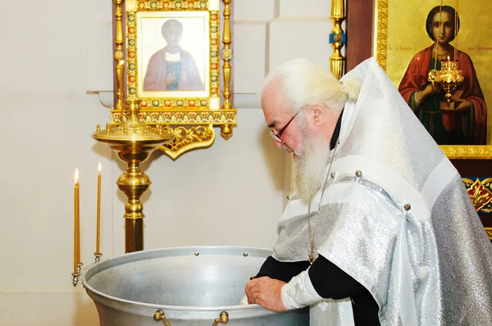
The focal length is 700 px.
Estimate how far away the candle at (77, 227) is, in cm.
207.0
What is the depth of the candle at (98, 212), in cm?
232.2
